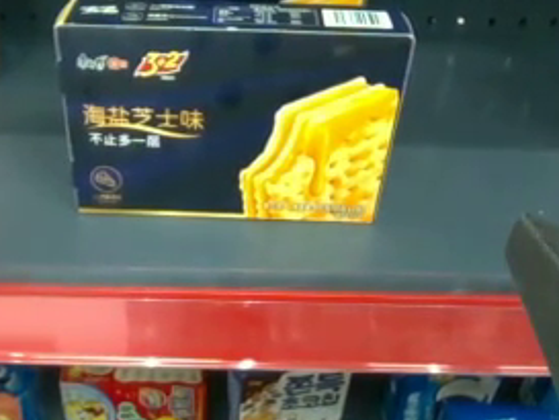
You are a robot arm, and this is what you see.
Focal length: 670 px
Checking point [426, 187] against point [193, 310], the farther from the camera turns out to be point [426, 187].
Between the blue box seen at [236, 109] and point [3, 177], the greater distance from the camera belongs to point [3, 177].
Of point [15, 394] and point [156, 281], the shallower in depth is point [156, 281].
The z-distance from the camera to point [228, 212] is 34cm.
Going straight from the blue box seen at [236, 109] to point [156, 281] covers 9cm.
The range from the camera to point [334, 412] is 63cm.
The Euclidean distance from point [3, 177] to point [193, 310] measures 14cm.
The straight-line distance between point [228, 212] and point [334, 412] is 35cm.
